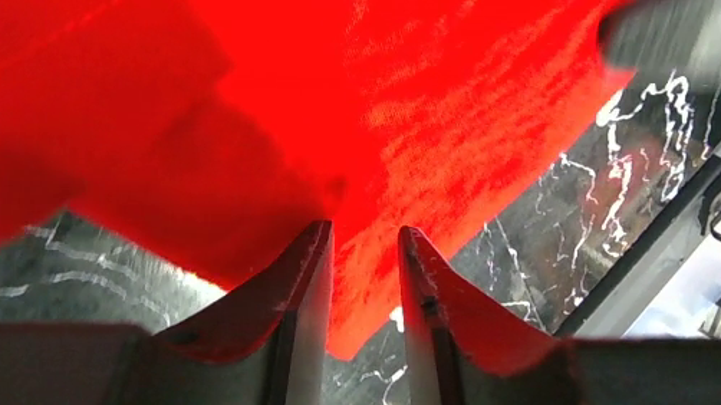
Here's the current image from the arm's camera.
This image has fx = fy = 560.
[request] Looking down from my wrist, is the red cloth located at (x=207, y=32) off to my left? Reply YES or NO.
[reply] YES.
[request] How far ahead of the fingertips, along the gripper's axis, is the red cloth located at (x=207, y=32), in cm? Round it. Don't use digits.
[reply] One centimetre.
